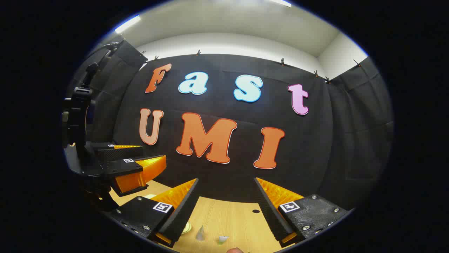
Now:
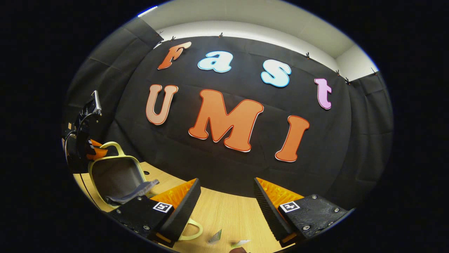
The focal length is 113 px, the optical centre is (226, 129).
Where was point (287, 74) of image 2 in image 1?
[259, 87]
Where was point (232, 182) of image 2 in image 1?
[219, 190]
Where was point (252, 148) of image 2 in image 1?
[231, 160]
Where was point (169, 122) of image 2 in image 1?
[160, 142]
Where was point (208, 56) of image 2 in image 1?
[186, 78]
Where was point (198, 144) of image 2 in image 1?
[185, 159]
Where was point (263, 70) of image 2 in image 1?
[235, 87]
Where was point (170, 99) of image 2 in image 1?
[158, 122]
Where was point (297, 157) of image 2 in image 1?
[276, 164]
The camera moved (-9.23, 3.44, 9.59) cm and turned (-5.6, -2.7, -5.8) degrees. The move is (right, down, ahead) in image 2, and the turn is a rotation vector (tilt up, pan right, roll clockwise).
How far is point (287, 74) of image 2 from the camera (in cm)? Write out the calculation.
In image 1: (259, 87)
Lens distortion: too large to triangulate
Estimated depth ≈ 54.5 cm
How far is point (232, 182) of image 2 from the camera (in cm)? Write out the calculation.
In image 1: (219, 190)
Lens distortion: too large to triangulate
Estimated depth ≈ 59.9 cm
